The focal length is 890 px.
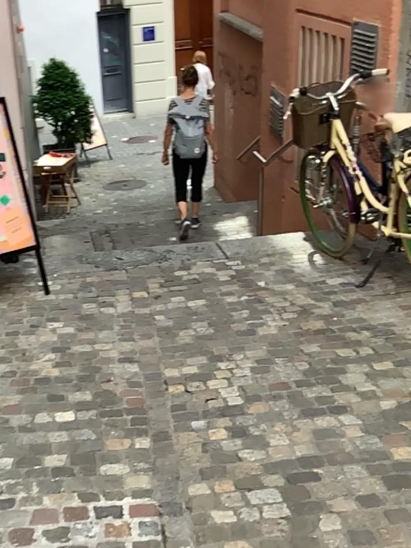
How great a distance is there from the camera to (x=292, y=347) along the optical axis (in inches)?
167

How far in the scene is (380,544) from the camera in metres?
2.63

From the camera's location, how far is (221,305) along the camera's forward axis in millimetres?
4911

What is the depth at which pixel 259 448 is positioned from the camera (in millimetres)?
3272

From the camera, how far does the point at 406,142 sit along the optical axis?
15.8 feet

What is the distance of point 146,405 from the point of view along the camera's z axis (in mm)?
3657

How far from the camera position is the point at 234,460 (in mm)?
3189

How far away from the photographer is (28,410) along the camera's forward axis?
362cm

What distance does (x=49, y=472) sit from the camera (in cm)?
311
